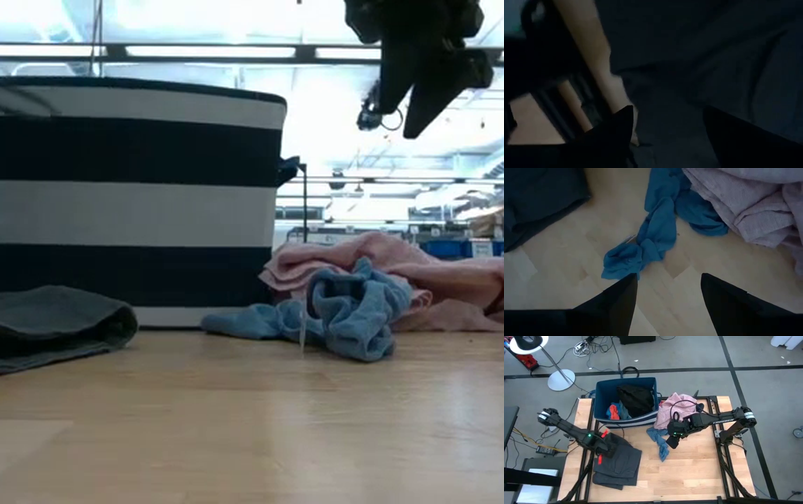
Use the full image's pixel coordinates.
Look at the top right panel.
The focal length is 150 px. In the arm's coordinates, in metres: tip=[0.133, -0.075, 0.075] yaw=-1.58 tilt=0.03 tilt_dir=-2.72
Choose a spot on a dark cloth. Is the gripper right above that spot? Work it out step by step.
Dark cloth: at (728, 60)
Spot straight below the gripper: (663, 82)
Error right in the image ≈ 0.064 m
Error up in the image ≈ 0.025 m
Image right, in the arm's axes = (cos(yaw), sin(yaw)) = (cos(-1.58), sin(-1.58)) = (-0.009, -1.000)
Image up, in the arm's axes = (-sin(yaw), cos(yaw)) = (1.000, -0.009)
Move = error right × image right + error up × image up = 0.064 × (-0.009, -1.000) + 0.025 × (1.000, -0.009) = (0.024, -0.064) m
New position = tip + move = (0.133, -0.075) + (0.024, -0.064) = (0.157, -0.139) m
Length of the move = √(0.024² + (-0.064)²) = 0.068 m
Lined up (within 0.02 m)? 0.068 ≥ 0.02, so no
